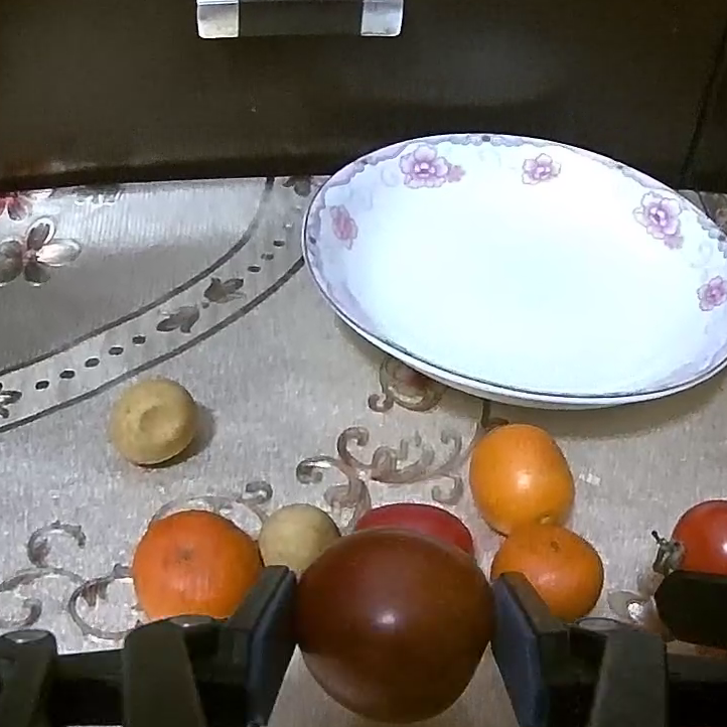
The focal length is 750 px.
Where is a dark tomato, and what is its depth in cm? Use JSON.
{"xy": [394, 625], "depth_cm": 13.3}
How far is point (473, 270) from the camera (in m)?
0.310
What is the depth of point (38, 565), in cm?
20.0
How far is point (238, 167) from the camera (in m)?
0.352
